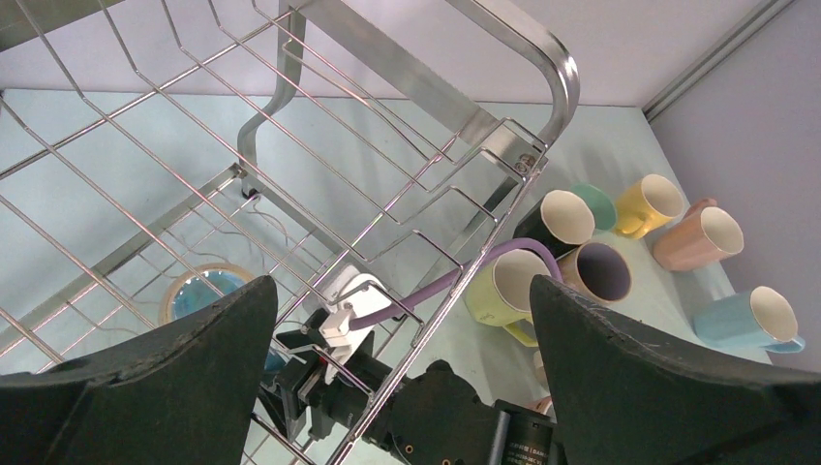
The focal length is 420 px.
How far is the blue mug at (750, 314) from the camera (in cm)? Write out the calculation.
Real size ≈ 8.8 cm
Endpoints: (748, 346), (752, 289)
Size in the image = √((752 - 748)² + (346 - 289)²) = 57 px
Distance from the camera = focal length · real size / size in the image = 420 · 8.8 / 57 = 64.8 cm
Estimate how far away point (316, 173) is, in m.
0.614
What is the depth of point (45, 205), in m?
0.493
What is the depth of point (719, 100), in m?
0.795
